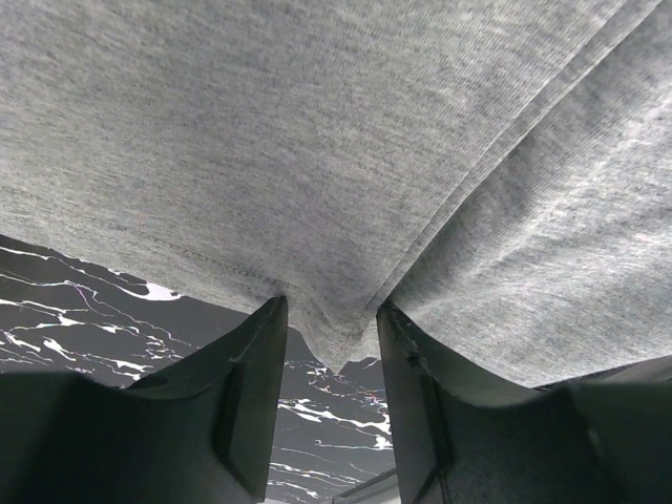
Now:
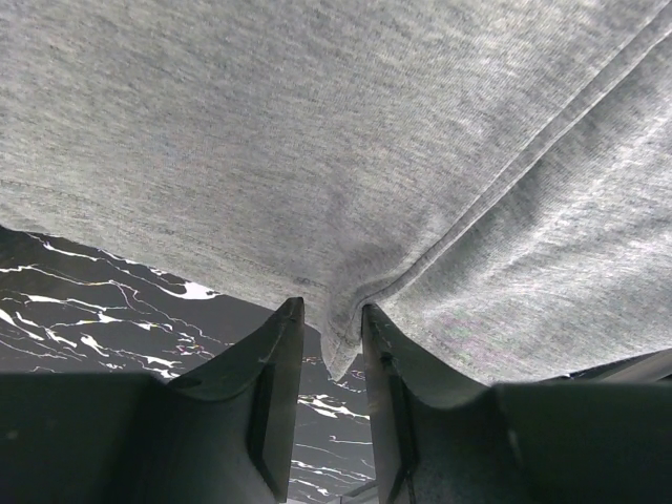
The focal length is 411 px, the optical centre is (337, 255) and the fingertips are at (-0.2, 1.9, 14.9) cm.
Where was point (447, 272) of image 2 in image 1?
[430, 270]
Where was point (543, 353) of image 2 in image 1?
[537, 358]
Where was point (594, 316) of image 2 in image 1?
[594, 318]
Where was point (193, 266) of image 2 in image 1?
[152, 265]
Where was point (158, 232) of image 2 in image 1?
[108, 228]
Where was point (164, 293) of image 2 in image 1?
[125, 294]
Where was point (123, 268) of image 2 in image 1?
[78, 267]
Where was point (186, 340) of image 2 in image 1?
[155, 344]
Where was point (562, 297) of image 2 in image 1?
[558, 297]
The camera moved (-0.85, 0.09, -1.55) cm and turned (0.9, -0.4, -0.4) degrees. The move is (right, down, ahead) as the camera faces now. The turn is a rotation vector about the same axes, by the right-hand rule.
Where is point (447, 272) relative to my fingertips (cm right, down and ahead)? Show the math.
In image 1: (430, 270)
Lens distortion: small
Corrected for the turn = (430, 270) rotated by (-0.9, 0.4, 0.4) degrees = (433, 277)
Shift in x = 433 − 447 = -14 px
Pixels from centre = 433 − 337 = 96 px
Depth = (focal length × move right − pixels from centre × move ahead) ÷ shift = (411 × (-0.85) − 96 × (-1.55)) ÷ (-14) = (-349.35 − (-148.8)) ÷ (-14) = -200.55 ÷ (-14) = 14.3 cm
Right of the camera = (x − centre x) × depth ÷ focal length = (447 − 337) × 14.3 ÷ 411 = 3.8 cm
Down from the camera = (y − centre y) × depth ÷ focal length = (272 − 255) × 14.3 ÷ 411 = 0.6 cm
Offset = (right, down, depth) − fingertips = (3.8, 0.6, 14.3) − (-0.2, 1.9, 14.9) = (4.0, -1.3, -0.6) cm
Between the fingers? maybe
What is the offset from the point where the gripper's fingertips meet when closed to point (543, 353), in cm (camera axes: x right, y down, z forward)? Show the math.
In image 1: (537, 358)
Lens distortion: small
Corrected for the turn = (537, 358) rotated by (-0.9, 0.4, 0.4) degrees = (541, 367)
Shift in y = 367 − 353 = 14 px
Pixels from centre = 367 − 255 = 112 px
Depth = (focal length × move down − pixels from centre × move ahead) ÷ shift = (411 × 0.09 − 112 × (-1.55)) ÷ 14 = (36.99 − (-173.6)) ÷ 14 = 210.59 ÷ 14 = 15.0 cm
Right of the camera = (x − centre x) × depth ÷ focal length = (543 − 337) × 15.0 ÷ 411 = 7.5 cm
Down from the camera = (y − centre y) × depth ÷ focal length = (353 − 255) × 15.0 ÷ 411 = 3.6 cm
Offset = (right, down, depth) − fingertips = (7.5, 3.6, 15.0) − (-0.2, 1.9, 14.9) = (7.7, 1.7, 0.1) cm
Between the fingers? no
